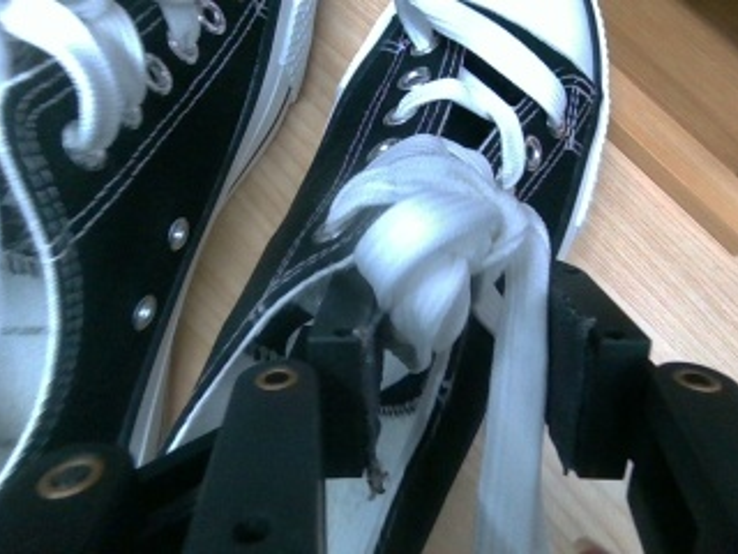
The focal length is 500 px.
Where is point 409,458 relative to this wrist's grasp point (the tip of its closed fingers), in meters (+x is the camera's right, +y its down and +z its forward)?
(-0.008, 0.035, 0.002)

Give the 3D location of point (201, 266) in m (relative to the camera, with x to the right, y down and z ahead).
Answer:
(-0.056, -0.004, 0.172)

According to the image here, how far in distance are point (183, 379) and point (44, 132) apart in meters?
0.09

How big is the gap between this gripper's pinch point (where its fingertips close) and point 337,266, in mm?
33

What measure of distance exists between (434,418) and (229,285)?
3.53 inches

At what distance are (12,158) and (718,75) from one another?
0.819ft

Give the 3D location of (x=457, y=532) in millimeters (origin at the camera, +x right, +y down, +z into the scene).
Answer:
(28, 79, 153)

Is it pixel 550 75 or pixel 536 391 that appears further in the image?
pixel 550 75

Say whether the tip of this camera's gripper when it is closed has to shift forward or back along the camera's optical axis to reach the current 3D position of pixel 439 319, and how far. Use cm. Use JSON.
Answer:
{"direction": "back", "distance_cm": 3.0}

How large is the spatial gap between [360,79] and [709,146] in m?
0.15

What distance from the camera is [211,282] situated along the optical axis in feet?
0.56

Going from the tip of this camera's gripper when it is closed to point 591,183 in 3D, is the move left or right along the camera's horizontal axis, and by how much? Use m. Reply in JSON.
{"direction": "right", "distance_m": 0.057}

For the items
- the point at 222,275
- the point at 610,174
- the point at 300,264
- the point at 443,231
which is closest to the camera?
the point at 443,231

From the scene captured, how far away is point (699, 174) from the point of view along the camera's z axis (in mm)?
184

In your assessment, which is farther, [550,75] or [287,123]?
[287,123]

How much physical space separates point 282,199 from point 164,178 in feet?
0.19

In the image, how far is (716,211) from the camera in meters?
0.18

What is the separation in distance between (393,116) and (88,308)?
3.43 inches

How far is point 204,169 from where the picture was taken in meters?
0.14

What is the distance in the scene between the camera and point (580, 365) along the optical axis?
0.07 metres

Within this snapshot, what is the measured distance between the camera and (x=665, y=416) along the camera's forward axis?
0.06 meters

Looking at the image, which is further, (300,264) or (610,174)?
(610,174)

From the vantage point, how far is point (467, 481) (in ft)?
0.52

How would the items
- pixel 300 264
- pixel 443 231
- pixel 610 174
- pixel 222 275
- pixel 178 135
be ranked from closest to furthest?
pixel 443 231 < pixel 300 264 < pixel 178 135 < pixel 222 275 < pixel 610 174

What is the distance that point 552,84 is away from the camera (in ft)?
0.46

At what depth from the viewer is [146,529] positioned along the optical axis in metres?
0.06

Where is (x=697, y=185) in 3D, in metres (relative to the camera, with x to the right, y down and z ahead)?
(0.126, -0.035, 0.183)
